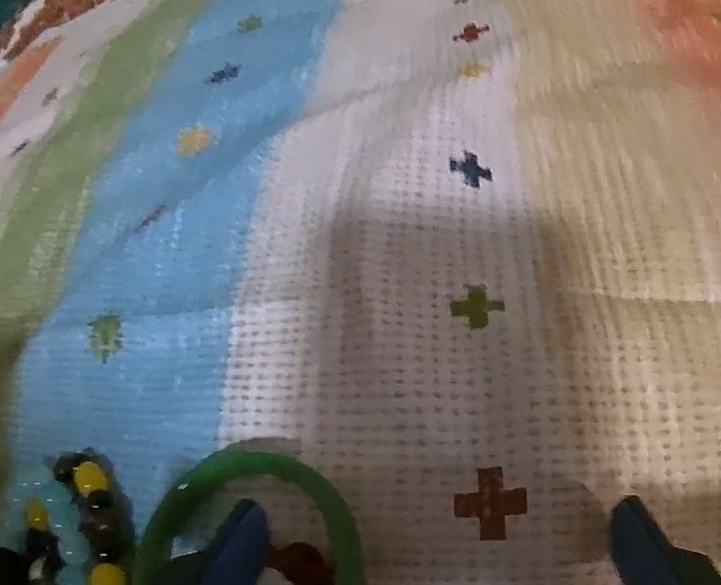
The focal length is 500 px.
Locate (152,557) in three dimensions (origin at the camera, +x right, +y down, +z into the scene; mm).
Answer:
(-66, 75, 125)

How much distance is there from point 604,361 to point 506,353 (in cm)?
2.9

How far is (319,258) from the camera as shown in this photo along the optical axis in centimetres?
17.0

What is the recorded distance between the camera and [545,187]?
16.8 cm

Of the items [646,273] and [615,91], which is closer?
[646,273]

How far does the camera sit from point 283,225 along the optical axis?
0.183m

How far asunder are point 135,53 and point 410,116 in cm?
26.7

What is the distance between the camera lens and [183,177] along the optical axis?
223mm

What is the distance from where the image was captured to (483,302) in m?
0.148

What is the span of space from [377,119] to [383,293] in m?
0.085

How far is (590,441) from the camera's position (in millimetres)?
118

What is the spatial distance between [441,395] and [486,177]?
0.273ft

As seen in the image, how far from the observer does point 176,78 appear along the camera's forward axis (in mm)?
283

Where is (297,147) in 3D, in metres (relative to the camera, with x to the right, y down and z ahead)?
(-0.028, -0.061, 0.204)

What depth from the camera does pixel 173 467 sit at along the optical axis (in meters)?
0.146

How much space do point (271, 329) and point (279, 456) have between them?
0.142 feet

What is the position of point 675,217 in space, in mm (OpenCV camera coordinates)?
(109, -31, 151)

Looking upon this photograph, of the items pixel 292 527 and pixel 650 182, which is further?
pixel 650 182

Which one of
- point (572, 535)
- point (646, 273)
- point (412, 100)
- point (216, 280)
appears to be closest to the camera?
point (572, 535)

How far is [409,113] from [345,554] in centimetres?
16.6

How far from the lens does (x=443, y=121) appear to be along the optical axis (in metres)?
0.191

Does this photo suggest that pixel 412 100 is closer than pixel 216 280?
No

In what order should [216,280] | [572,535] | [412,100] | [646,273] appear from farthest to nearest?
1. [412,100]
2. [216,280]
3. [646,273]
4. [572,535]
